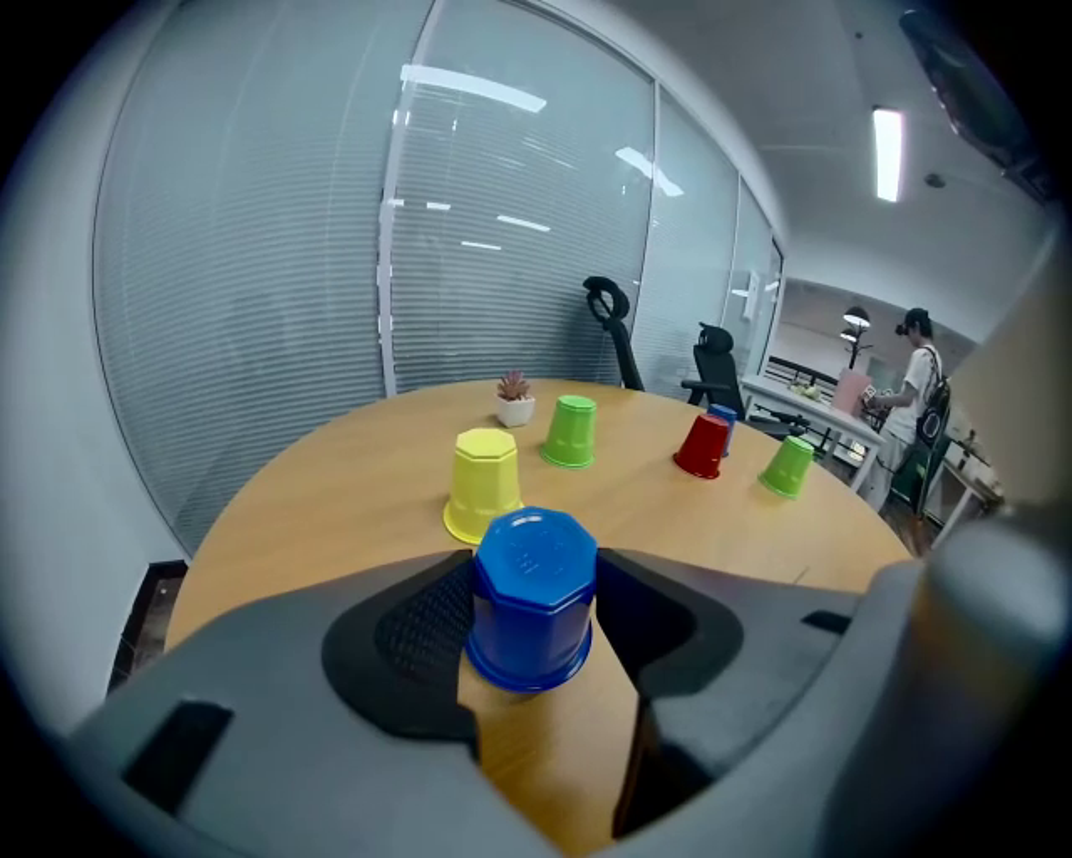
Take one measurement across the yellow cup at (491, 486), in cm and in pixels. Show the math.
True size ≈ 5.2 cm
Endpoints: (451, 486), (518, 486)
Apparent size = 518 - 451 = 67 px
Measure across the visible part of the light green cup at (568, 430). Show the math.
True size ≈ 5.4 cm
Endpoints: (550, 430), (594, 432)
Apparent size = √((594 - 550)² + (432 - 430)²) = 44 px
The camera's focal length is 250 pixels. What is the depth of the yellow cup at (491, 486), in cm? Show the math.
Distance from the camera = focal length × true size / apparent size = 250 × 5.2 / 67 = 19.4 cm
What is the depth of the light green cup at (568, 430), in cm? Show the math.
Distance from the camera = focal length × true size / apparent size = 250 × 5.4 / 44 = 30.7 cm
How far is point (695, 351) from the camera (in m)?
1.19
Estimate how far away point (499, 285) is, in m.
0.79
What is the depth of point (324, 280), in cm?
52.0
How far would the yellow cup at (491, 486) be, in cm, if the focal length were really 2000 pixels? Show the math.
Distance from the camera = focal length × true size / apparent size = 2000 × 5.2 / 67 = 155.2 cm
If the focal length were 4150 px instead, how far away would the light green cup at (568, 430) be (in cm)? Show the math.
Distance from the camera = focal length × true size / apparent size = 4150 × 5.4 / 44 = 509.3 cm
